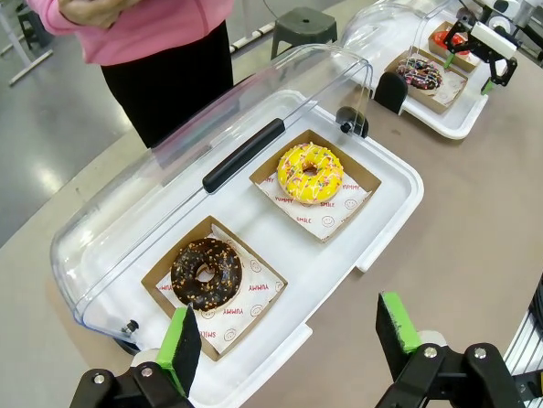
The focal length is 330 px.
**Check whether the distance from the camera to the surface at (480, 193) is below 20 cm. Return a boolean.**
False

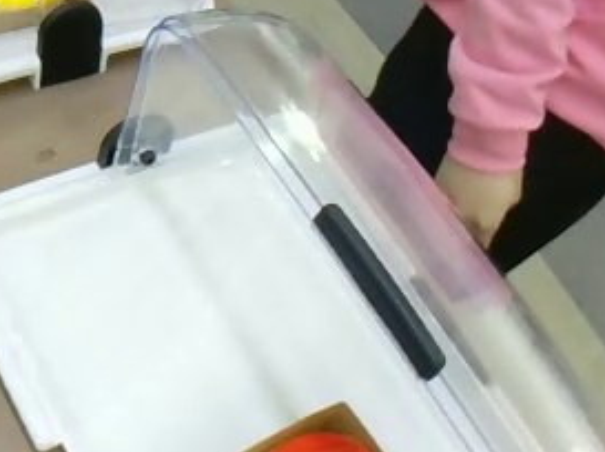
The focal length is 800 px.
**Check whether the distance from the camera to the surface at (306, 337) is below 100 cm. Return a boolean.**
True

